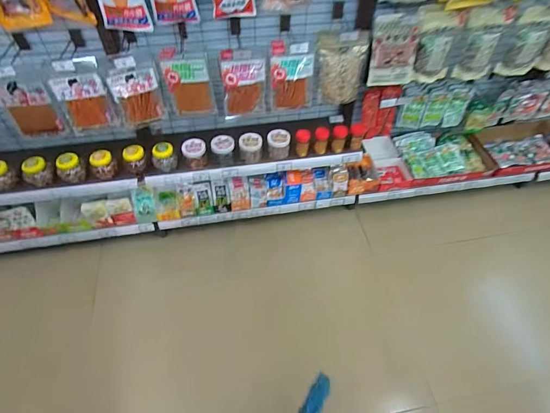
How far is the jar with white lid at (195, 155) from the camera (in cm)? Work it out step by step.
Opposite edges: (194, 137), (194, 169)
True span ≈ 12.4 cm
Span in the image = 169 - 137 = 32 px
Focal length ≈ 350 px
Depth = focal length × true span / span in the image = 350 × 12.4 / 32 = 135.6 cm
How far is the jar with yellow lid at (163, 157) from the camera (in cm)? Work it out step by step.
Opposite edges: (164, 141), (164, 172)
True span ≈ 11.8 cm
Span in the image = 172 - 141 = 31 px
Depth = focal length × true span / span in the image = 350 × 11.8 / 31 = 133.2 cm
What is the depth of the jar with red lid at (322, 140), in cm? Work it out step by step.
Opposite edges: (322, 126), (321, 155)
True span ≈ 11.5 cm
Span in the image = √((322 - 321)² + (155 - 126)²) = 29 px
Depth = focal length × true span / span in the image = 350 × 11.5 / 29 = 138.8 cm
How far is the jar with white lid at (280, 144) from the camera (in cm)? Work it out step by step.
Opposite edges: (278, 128), (278, 160)
True span ≈ 12.8 cm
Span in the image = 160 - 128 = 32 px
Depth = focal length × true span / span in the image = 350 × 12.8 / 32 = 140.0 cm
